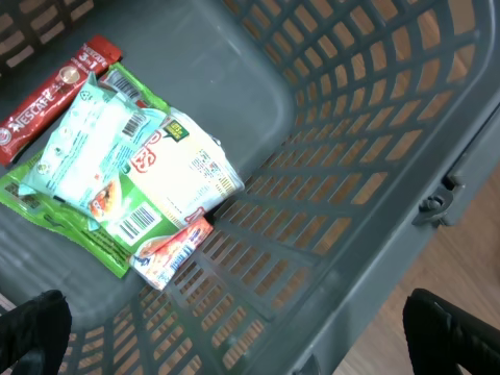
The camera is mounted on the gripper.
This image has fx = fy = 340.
Question: Passing an item from the spot of the small red-and-white sachet near (170, 249) to the spot of the red stick sachet near (46, 104), which image direction does it move: left or right?
Answer: left

Question: To get the pale packet near (93, 146) more centred, should the arm rotate the camera a bit right?
Answer: no

Question: If the red stick sachet near (46, 104) stays put and the white packet near (191, 166) is nudged sideways toward it, is the white packet near (191, 166) nudged left or right?
Answer: left

Question: Swinging the camera left or right would put the green packet near (29, 202) closer to the centre of view. Which is it?
Answer: left

